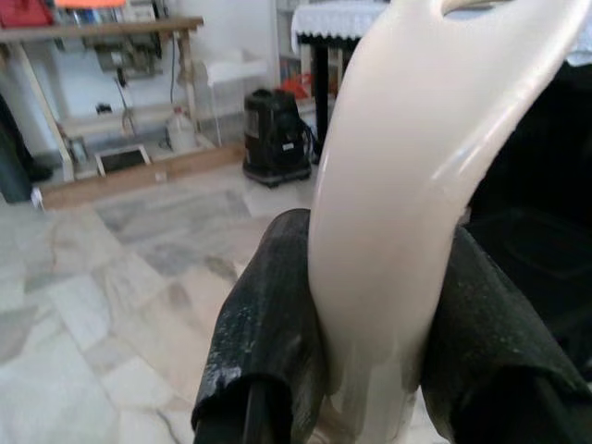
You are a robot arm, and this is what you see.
**Question:** What margin of depth does pixel (x=59, y=297) have over pixel (x=354, y=356)?
A) 110 centimeters B) 70 centimeters
**Answer:** A

**Question:** Estimate the distance that separates pixel (x=567, y=326) and pixel (x=314, y=259).
A) 137 centimeters B) 92 centimeters
**Answer:** B

**Question:** Quick sanity check: pixel (x=7, y=410) more than 70 centimeters out from the camera?
A) No B) Yes
**Answer:** B

**Question:** Guess how far pixel (x=345, y=352) is from the lens.
A) 12 centimeters B) 6 centimeters
**Answer:** B

**Question:** I want the one farther from the camera, pixel (x=567, y=326) or pixel (x=59, y=376).
A) pixel (x=567, y=326) B) pixel (x=59, y=376)
**Answer:** B

**Question:** Compute the depth of pixel (x=314, y=259) in camera coordinates.
A) 1 centimeter B) 3 centimeters C) 6 centimeters D) 13 centimeters
**Answer:** C

